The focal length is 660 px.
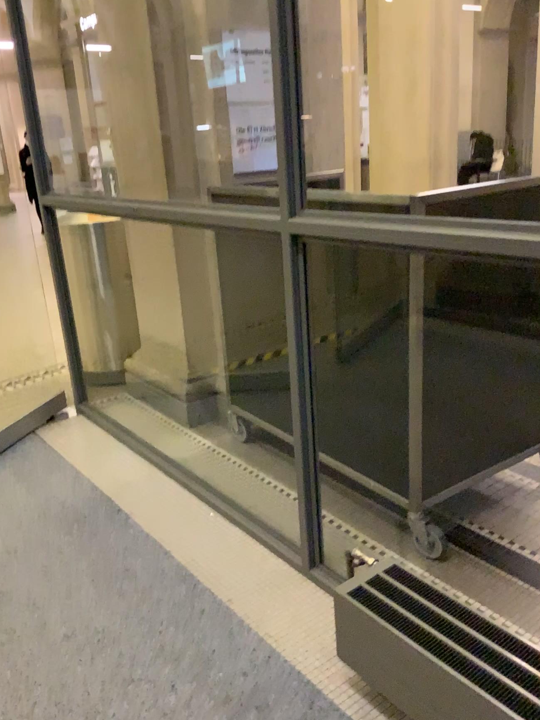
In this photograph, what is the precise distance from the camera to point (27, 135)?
322 centimetres

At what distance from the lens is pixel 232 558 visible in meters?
2.24

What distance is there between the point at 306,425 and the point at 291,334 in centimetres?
33

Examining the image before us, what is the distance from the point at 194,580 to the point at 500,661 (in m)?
1.08

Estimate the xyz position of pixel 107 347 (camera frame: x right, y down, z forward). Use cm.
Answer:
(-97, -8, 394)

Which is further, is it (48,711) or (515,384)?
(515,384)

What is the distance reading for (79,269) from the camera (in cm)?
383

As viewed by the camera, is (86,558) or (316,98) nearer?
(86,558)

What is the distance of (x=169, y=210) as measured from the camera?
112 inches

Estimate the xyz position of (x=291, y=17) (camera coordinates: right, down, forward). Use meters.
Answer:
(0.05, -0.86, 1.65)

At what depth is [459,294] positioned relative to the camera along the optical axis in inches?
82.3

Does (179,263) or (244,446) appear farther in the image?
(179,263)

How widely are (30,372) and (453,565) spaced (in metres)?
2.90

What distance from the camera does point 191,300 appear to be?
334 cm

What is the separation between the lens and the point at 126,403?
3.70 metres

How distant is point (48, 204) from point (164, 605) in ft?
7.02

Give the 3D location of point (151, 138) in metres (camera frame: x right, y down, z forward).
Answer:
(-0.57, -1.07, 3.19)

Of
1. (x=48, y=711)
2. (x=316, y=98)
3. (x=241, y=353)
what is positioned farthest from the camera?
(x=316, y=98)

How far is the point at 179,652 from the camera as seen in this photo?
1858 mm

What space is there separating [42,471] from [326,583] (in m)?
1.51

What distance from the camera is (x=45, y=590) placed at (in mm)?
2155

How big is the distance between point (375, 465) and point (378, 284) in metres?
0.66

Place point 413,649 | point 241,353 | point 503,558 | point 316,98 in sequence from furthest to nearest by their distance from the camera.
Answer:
1. point 316,98
2. point 241,353
3. point 503,558
4. point 413,649
